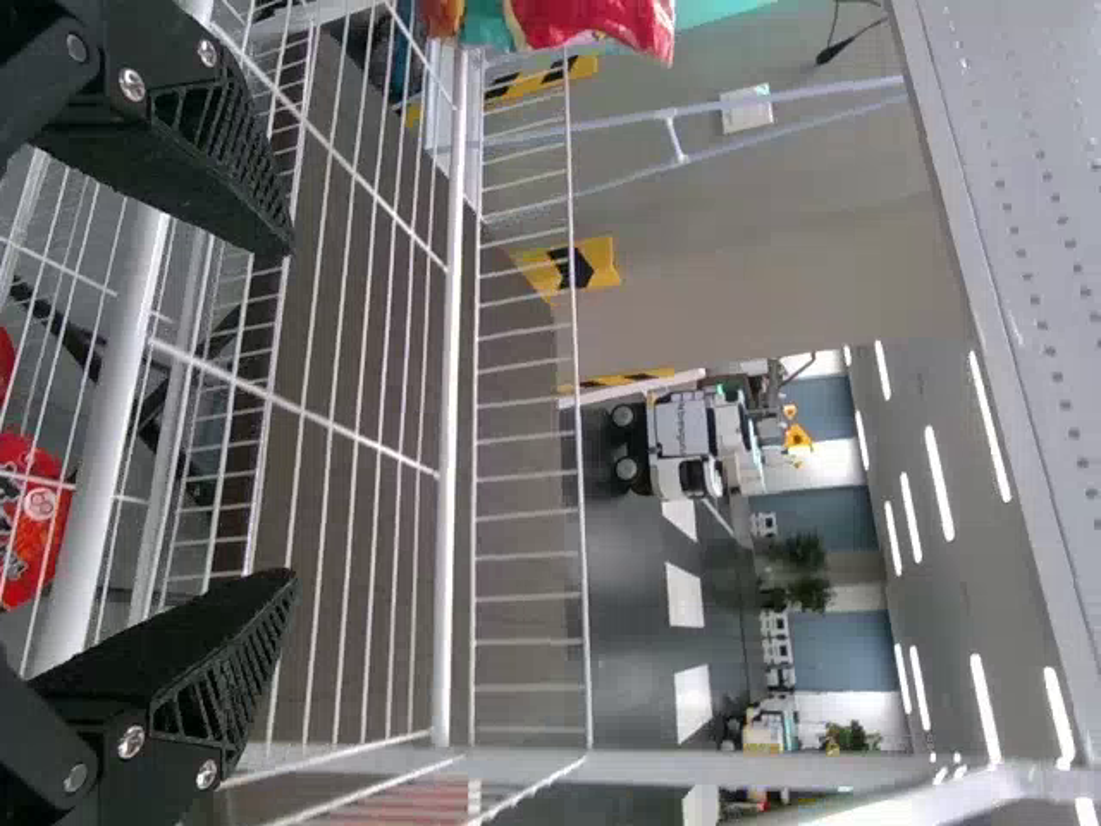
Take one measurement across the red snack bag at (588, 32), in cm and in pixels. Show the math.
Real size ≈ 11.5 cm
Edge pixels: (523, 32), (673, 32)
Apparent size = 673 - 523 = 150 px
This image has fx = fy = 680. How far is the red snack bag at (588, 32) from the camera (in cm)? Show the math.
Distance from the camera = focal length · real size / apparent size = 680 · 11.5 / 150 = 52.1 cm
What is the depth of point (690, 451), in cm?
436.4
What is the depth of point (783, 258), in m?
1.656
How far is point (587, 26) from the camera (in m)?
0.504
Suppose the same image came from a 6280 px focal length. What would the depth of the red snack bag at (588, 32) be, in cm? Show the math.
Distance from the camera = focal length · real size / apparent size = 6280 · 11.5 / 150 = 481.5 cm
